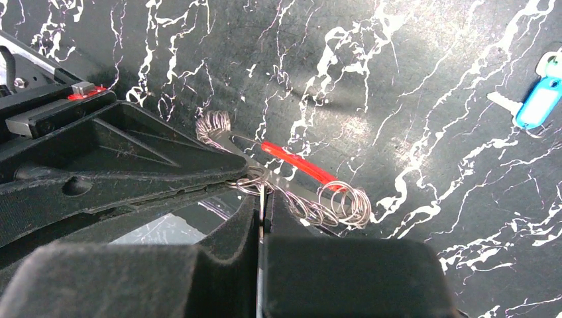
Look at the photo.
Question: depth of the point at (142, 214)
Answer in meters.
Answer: 0.136 meters

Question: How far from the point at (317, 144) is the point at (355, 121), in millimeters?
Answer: 51 millimeters

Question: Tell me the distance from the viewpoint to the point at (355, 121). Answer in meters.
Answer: 0.316 meters

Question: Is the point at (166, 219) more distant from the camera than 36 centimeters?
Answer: Yes

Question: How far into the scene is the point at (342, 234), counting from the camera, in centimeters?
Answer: 38.0 centimeters

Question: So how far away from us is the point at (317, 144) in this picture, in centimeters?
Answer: 33.8 centimeters

